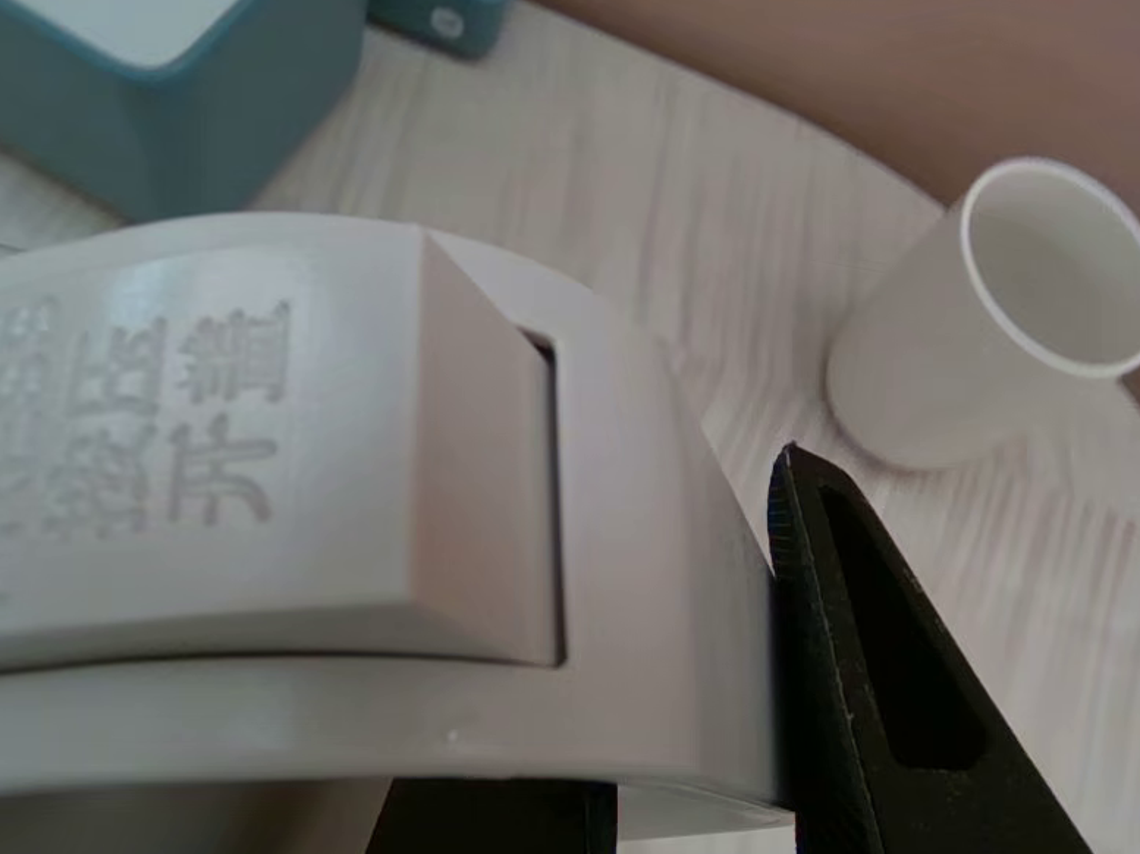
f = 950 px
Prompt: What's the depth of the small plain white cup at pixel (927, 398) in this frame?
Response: Approx. 32.1 cm.

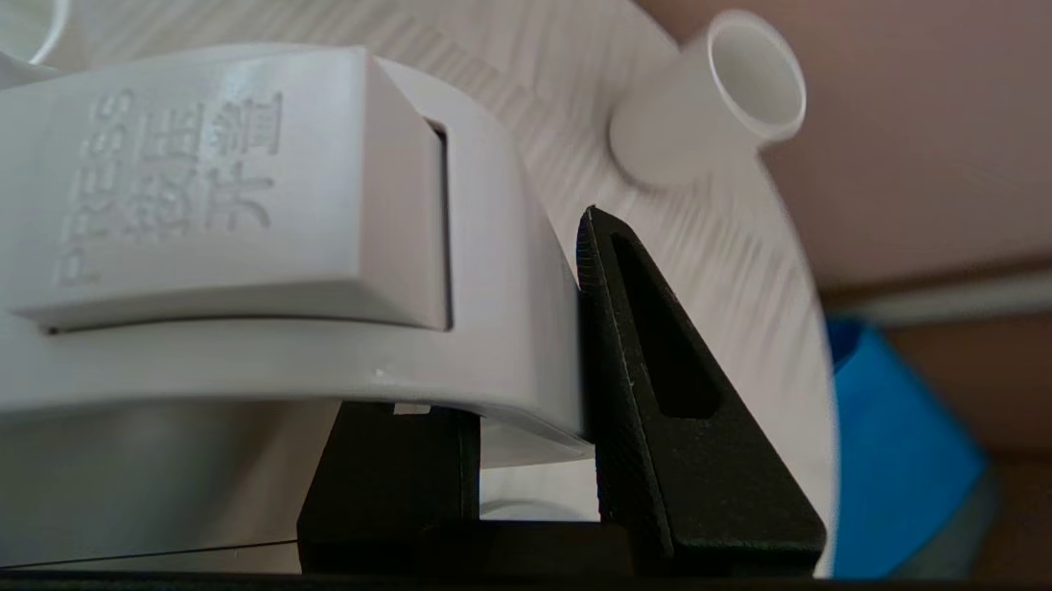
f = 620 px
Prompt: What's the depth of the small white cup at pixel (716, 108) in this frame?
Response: Approx. 34.8 cm.

